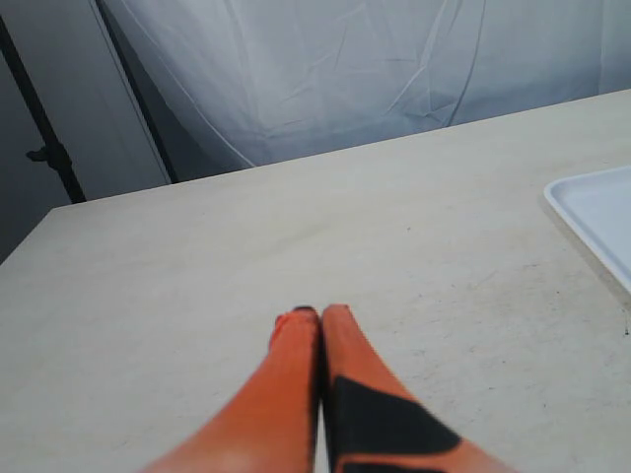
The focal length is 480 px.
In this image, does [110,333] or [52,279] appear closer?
[110,333]

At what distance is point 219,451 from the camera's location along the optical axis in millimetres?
63

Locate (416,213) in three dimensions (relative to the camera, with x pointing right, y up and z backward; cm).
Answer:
(11.1, 0.1, -52.5)

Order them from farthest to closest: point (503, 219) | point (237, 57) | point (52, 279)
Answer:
1. point (237, 57)
2. point (52, 279)
3. point (503, 219)

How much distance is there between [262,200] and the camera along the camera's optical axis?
24.63 inches

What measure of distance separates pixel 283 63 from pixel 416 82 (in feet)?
0.671

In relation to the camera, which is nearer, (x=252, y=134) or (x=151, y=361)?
(x=151, y=361)

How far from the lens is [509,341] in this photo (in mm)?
354

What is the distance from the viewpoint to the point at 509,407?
31.0cm

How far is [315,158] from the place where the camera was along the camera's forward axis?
714 mm

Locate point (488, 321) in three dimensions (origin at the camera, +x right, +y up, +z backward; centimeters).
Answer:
(13.3, -8.2, -37.2)

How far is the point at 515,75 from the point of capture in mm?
743

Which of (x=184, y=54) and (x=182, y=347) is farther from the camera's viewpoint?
(x=184, y=54)

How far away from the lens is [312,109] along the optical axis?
2.490 ft

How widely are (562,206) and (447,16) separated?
356 mm

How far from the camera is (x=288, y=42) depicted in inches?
27.95

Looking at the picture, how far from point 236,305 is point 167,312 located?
0.226 feet

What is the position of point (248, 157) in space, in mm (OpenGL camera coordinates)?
(-108, 96, -806)

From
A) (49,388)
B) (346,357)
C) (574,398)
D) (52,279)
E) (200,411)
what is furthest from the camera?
(52,279)

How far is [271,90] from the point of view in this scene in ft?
2.433

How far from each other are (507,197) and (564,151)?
12.7 cm

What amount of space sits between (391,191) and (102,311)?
1.115 feet

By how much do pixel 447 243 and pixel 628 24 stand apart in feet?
1.677
